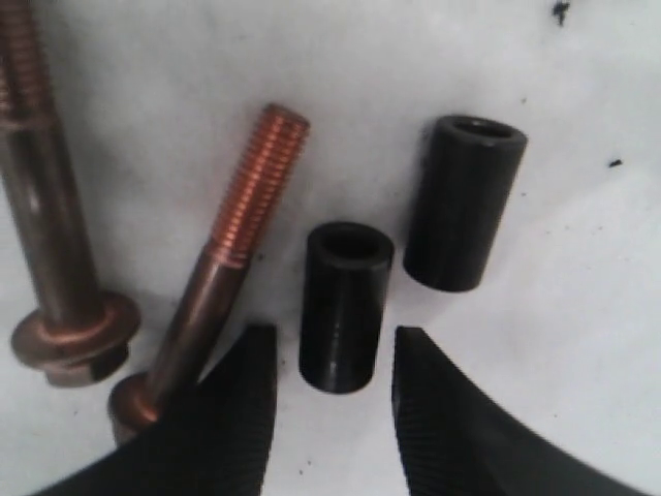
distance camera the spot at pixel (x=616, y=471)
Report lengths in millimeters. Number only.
209
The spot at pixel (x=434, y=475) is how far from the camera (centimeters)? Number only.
8.2
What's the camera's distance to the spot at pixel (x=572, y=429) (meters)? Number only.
0.181
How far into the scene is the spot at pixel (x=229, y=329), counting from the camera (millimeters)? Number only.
110
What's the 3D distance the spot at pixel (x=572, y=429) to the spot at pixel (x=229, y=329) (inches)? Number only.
5.4
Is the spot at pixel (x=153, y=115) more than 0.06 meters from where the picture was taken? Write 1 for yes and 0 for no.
1
